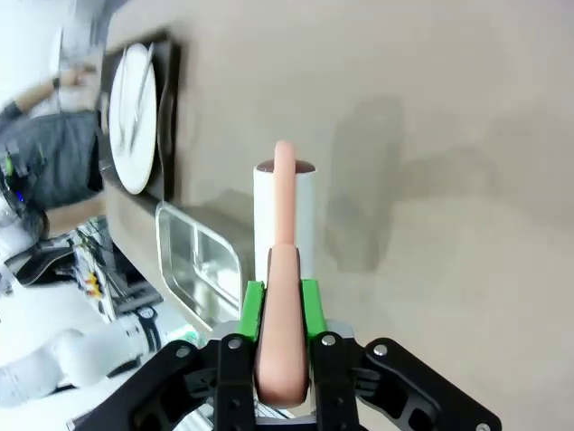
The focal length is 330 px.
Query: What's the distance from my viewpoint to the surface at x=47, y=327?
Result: 2055 millimetres
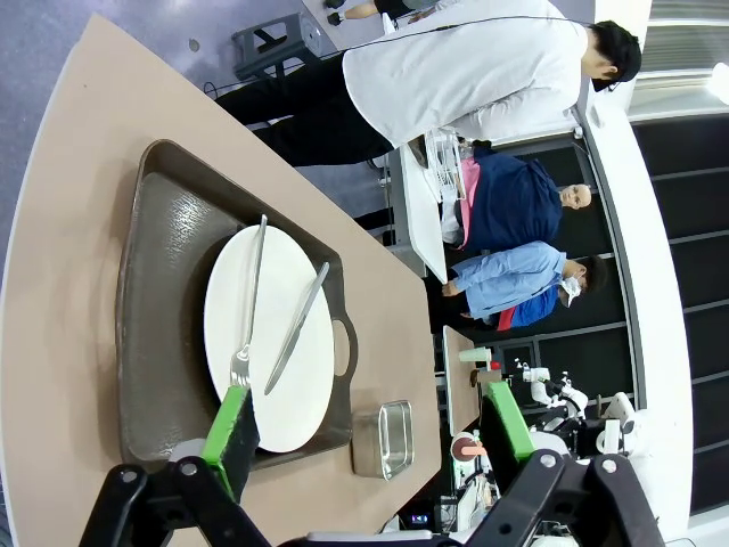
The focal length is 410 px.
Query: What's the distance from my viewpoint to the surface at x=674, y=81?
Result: 3251 millimetres
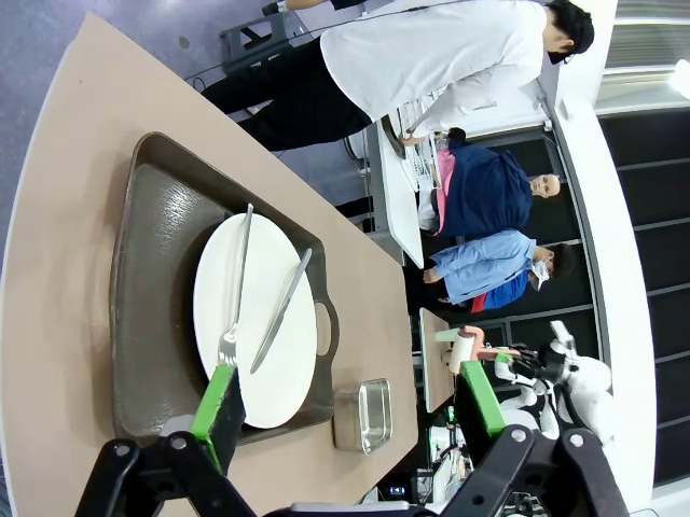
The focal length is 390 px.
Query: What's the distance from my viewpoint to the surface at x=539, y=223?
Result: 4180 millimetres
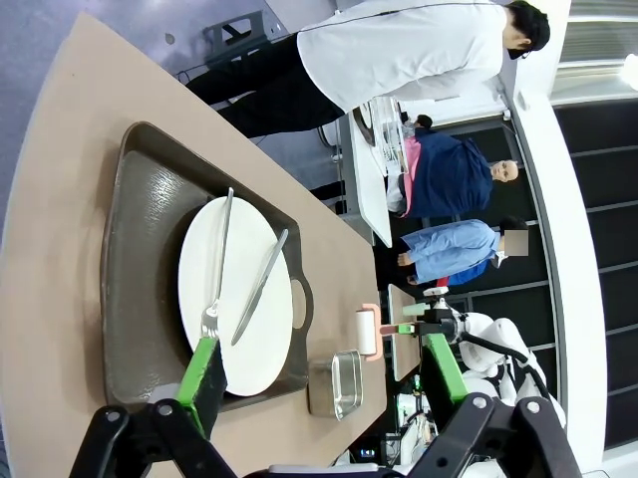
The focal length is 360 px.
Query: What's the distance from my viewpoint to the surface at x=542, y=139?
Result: 3878 millimetres
